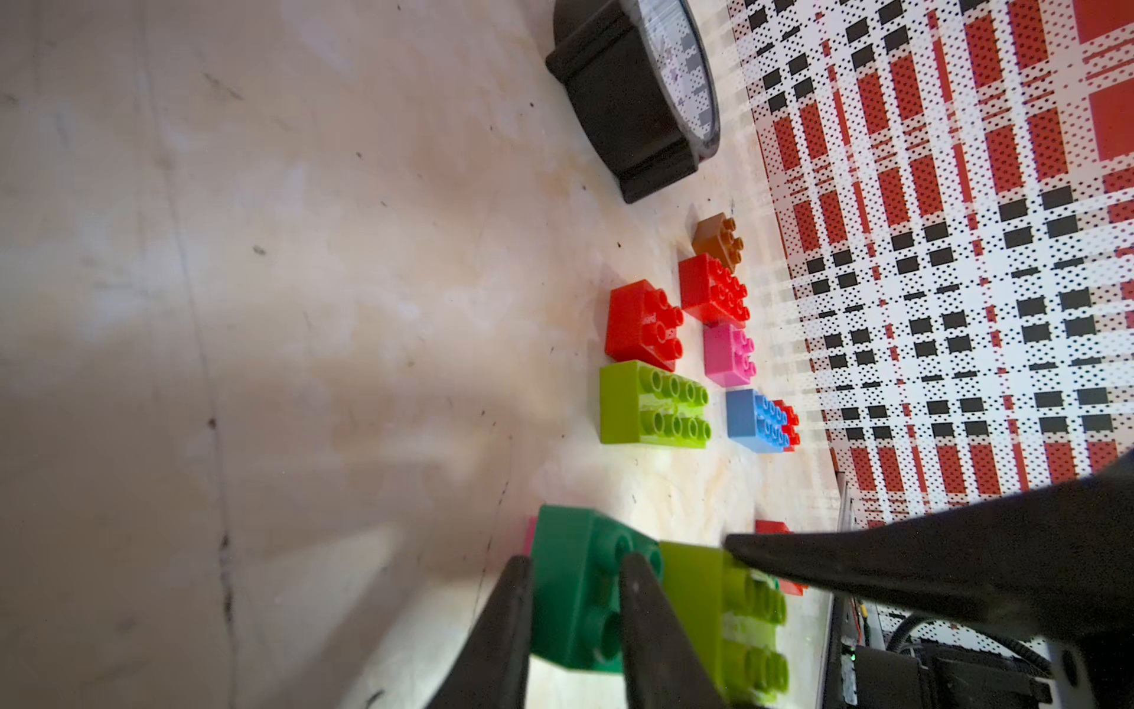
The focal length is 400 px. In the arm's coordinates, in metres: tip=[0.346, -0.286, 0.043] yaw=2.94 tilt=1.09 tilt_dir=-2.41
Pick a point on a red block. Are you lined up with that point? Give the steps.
Red block: at (644, 321)
Going straight down, the gripper lands at: (572, 576)
Offset right in the image ~ 0.062 m
Offset up in the image ~ 0.084 m
Image right, in the arm's axes = (cos(yaw), sin(yaw)) = (cos(2.94), sin(2.94)) = (-0.980, 0.200)
Image up, in the arm's axes = (-sin(yaw), cos(yaw)) = (-0.200, -0.980)
Move = offset right * image right + offset up * image up = 0.062 * (-0.980, 0.200) + 0.084 * (-0.200, -0.980) = (-0.078, -0.070) m
New position = tip + move = (0.346, -0.286) + (-0.078, -0.070) = (0.268, -0.356) m
Length of the move = sqrt((-0.078)**2 + (-0.070)**2) = 0.105 m
Lined up (within 0.02 m)? 0.105 >= 0.02, so no
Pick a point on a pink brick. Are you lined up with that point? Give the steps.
Pink brick: at (730, 367)
Going straight down, the gripper lands at: (572, 576)
Offset right in the image ~ 0.172 m
Offset up in the image ~ 0.089 m
Image right, in the arm's axes = (cos(yaw), sin(yaw)) = (cos(2.94), sin(2.94)) = (-0.980, 0.200)
Image up, in the arm's axes = (-sin(yaw), cos(yaw)) = (-0.200, -0.980)
Move = offset right * image right + offset up * image up = 0.172 * (-0.980, 0.200) + 0.089 * (-0.200, -0.980) = (-0.186, -0.053) m
New position = tip + move = (0.346, -0.286) + (-0.186, -0.053) = (0.160, -0.339) m
Length of the move = sqrt((-0.186)**2 + (-0.053)**2) = 0.193 m
Lined up (within 0.02 m)? 0.193 >= 0.02, so no
